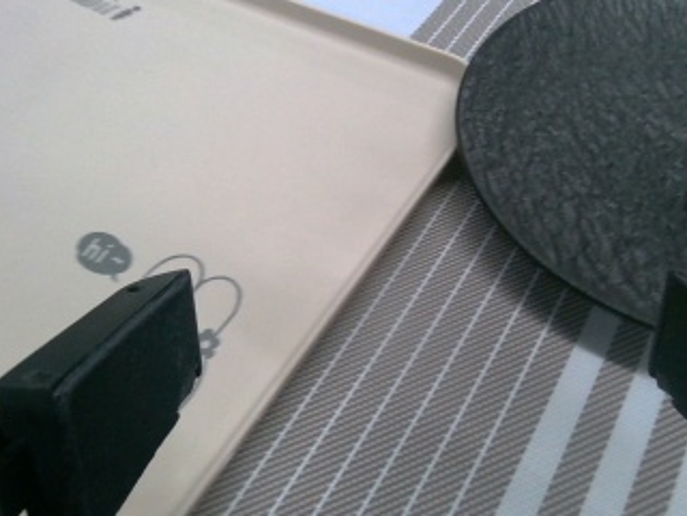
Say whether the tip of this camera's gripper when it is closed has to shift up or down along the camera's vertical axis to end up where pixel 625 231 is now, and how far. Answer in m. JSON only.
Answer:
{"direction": "up", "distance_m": 0.019}

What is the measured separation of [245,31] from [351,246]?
6.74 inches

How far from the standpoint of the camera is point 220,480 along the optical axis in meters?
0.167

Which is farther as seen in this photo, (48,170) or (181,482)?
(48,170)

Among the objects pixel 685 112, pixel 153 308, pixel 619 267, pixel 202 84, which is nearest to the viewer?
pixel 153 308

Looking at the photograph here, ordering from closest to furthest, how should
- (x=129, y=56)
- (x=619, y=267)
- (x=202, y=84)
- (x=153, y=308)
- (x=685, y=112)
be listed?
(x=153, y=308) → (x=619, y=267) → (x=685, y=112) → (x=202, y=84) → (x=129, y=56)

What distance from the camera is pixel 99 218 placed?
233 millimetres

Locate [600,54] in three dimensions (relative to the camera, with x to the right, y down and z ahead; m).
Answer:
(0.131, -0.104, 0.228)

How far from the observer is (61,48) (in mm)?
305

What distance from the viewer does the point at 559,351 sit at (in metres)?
0.171

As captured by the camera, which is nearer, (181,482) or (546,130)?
(181,482)

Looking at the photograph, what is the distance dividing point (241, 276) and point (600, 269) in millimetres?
145

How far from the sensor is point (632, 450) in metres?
0.151

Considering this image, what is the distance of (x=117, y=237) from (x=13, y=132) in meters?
0.108

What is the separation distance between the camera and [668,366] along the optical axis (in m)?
0.084

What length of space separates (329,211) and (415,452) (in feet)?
0.361

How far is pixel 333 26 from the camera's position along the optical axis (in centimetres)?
27.5

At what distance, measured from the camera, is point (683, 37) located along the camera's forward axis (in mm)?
226

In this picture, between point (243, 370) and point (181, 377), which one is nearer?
point (181, 377)

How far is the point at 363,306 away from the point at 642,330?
10.9cm

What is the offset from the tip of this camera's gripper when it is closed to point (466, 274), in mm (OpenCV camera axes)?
(35, -2, 82)

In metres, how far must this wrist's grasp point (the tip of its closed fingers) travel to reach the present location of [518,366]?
0.083

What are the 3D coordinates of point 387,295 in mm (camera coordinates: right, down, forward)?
(19, 16, 194)

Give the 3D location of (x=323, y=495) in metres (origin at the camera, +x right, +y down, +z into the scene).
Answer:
(-0.007, 0.081, 0.160)

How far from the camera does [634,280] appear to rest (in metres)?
0.162

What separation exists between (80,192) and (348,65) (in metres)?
0.156

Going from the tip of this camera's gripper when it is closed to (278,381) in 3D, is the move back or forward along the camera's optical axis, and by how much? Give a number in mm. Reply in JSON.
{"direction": "forward", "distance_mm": 58}
